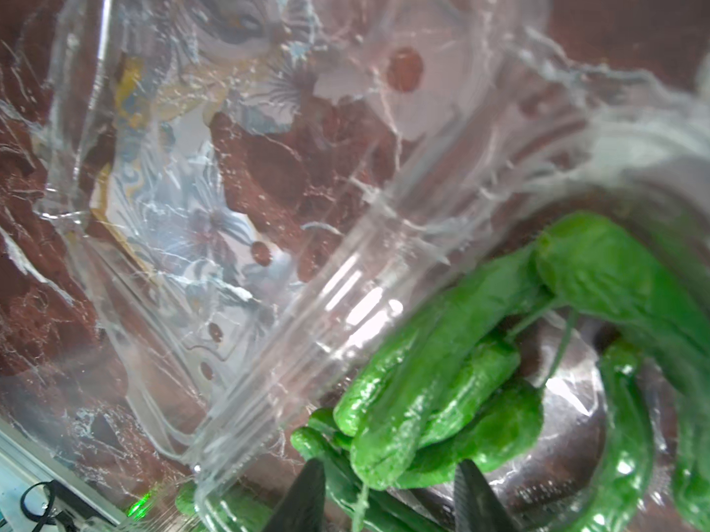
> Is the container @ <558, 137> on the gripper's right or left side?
right
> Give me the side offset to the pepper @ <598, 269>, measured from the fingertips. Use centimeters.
right 4.9 cm
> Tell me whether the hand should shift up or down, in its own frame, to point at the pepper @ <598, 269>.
up
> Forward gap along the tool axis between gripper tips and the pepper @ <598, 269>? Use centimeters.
1.0 cm
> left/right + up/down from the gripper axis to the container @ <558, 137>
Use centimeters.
right 4.5 cm; up 8.1 cm
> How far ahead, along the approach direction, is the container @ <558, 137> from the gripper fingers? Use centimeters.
3.5 cm
